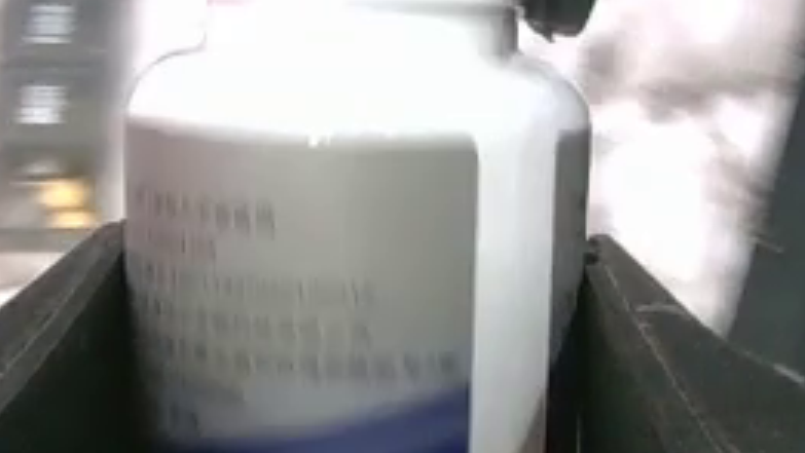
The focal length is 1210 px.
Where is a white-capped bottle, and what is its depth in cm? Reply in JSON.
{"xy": [353, 177], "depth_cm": 11.4}
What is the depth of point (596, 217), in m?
0.388
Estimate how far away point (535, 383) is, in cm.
12.1
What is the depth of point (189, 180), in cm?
11.9
